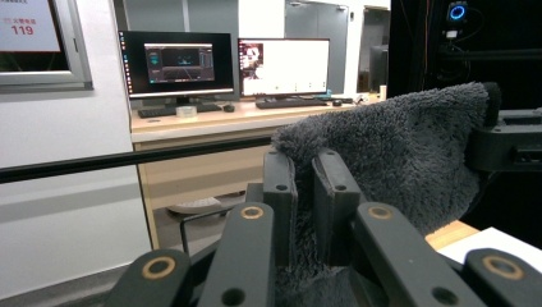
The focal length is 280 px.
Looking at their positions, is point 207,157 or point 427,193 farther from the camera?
point 207,157

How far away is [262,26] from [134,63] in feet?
10.319

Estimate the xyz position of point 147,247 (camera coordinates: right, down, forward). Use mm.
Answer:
(-610, 462, 1362)

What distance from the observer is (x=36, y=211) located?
1.111 m

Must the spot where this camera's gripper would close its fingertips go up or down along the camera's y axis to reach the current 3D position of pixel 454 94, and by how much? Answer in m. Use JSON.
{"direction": "up", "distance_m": 0.039}

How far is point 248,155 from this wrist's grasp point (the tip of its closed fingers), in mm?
1409

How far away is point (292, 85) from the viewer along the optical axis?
185.1 centimetres

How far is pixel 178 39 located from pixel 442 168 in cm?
165.7

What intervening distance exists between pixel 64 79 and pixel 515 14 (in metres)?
1.814

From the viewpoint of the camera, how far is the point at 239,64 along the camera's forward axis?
5.580ft

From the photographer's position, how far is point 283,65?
5.857 ft

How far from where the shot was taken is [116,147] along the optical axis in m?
1.171

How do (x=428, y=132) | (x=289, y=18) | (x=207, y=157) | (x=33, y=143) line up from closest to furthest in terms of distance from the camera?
1. (x=428, y=132)
2. (x=33, y=143)
3. (x=207, y=157)
4. (x=289, y=18)

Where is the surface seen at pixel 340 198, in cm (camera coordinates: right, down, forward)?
(1.8, 1.2, 7.3)

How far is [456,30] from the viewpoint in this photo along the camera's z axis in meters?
1.321

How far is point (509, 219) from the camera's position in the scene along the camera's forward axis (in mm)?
1297

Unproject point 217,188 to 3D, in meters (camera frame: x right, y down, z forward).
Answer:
(-0.287, 0.187, 1.490)

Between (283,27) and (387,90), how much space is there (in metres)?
3.569

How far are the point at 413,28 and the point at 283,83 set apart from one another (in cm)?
79.7

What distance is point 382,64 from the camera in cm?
226.6

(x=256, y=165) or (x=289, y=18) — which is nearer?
(x=256, y=165)

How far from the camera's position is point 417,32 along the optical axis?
134.7 cm

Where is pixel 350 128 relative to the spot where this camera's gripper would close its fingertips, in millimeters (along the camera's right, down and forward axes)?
(23, -18, 1)

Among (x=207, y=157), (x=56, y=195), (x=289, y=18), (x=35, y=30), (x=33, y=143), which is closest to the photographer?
(x=35, y=30)

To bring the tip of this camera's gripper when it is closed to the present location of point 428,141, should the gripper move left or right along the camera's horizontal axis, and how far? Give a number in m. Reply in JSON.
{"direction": "right", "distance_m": 0.077}

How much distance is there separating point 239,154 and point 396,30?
0.993 metres

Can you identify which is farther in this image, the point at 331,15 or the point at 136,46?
the point at 331,15
